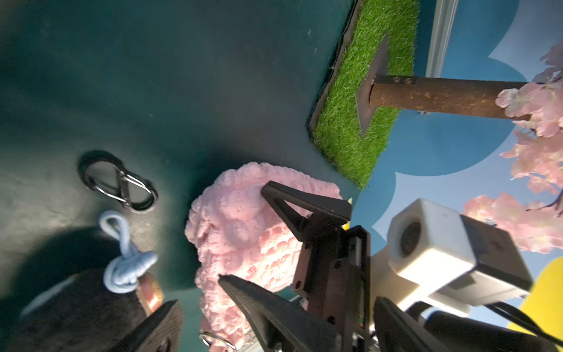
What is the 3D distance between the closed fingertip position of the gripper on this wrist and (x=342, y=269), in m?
0.082

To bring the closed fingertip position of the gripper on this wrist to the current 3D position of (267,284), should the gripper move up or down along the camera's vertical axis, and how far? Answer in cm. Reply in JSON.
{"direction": "down", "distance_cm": 5.2}

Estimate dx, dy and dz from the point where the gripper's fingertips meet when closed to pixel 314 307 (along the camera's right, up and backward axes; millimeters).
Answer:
(30, -43, -68)

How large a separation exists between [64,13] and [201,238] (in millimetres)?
149

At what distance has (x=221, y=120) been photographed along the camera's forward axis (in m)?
0.181

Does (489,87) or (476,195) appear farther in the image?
(476,195)

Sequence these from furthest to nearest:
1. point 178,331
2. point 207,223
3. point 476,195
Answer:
1. point 476,195
2. point 207,223
3. point 178,331

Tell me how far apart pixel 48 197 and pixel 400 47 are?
555 millimetres

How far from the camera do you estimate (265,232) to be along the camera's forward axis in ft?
0.640

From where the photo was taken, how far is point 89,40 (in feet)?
0.340

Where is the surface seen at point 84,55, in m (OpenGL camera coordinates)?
(-0.103, 0.066, -0.104)

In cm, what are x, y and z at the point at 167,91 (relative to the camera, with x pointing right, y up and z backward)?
(-7.9, 6.4, -14.0)

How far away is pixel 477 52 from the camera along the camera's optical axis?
1.445 feet

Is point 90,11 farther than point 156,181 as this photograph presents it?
No

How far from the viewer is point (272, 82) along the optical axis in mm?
211

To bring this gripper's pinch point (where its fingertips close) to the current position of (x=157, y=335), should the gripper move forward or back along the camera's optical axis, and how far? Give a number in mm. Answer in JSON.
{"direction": "back", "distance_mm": 19}

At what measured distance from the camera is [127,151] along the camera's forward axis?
0.444 ft

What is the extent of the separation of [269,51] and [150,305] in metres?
0.207

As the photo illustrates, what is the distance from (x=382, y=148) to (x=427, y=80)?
334 millimetres

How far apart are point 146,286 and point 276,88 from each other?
0.676ft

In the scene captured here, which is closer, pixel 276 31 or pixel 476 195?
pixel 276 31

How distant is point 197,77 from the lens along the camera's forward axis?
15.1 centimetres

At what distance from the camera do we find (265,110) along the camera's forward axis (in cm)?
21.7

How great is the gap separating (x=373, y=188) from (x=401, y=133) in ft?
0.664

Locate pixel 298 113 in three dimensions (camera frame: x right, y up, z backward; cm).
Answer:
(2.8, 9.2, -26.5)

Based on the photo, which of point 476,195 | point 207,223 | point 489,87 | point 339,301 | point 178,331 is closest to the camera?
point 178,331

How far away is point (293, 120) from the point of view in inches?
10.36
